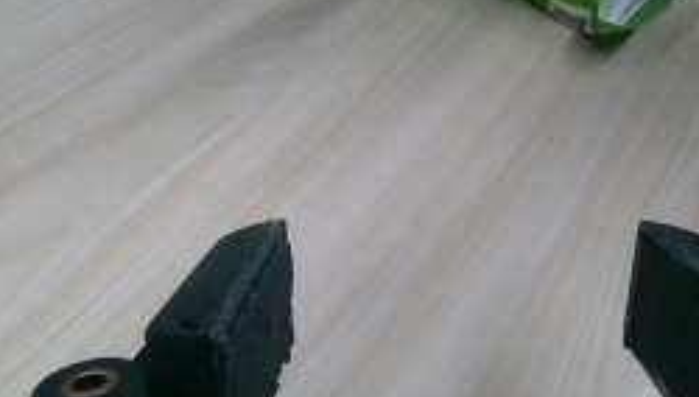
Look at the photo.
As far as I can tell, the point at column 613, row 169 is 21.4 cm from the camera.
The distance between the camera and the point at column 314, row 163 comes out to 21.5 cm.
As the crow flies, the point at column 675, row 191 to the point at column 314, row 163 is 12.8 cm.
Out of the point at column 431, row 387 and the point at column 222, row 104, the one further from the camera is the point at column 222, row 104.
